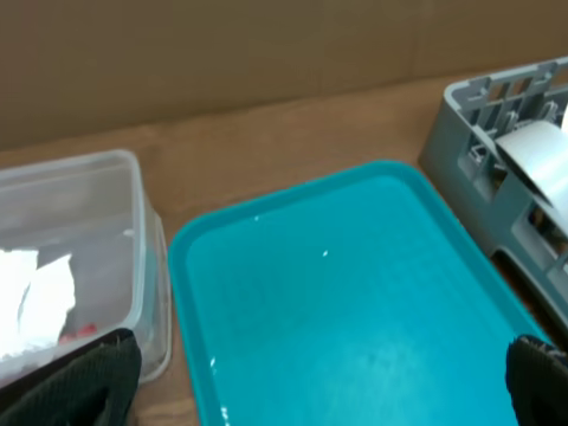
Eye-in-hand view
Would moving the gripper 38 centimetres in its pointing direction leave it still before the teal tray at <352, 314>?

No

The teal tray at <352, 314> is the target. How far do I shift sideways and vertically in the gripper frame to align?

You'd move 26 millimetres right and 179 millimetres down.

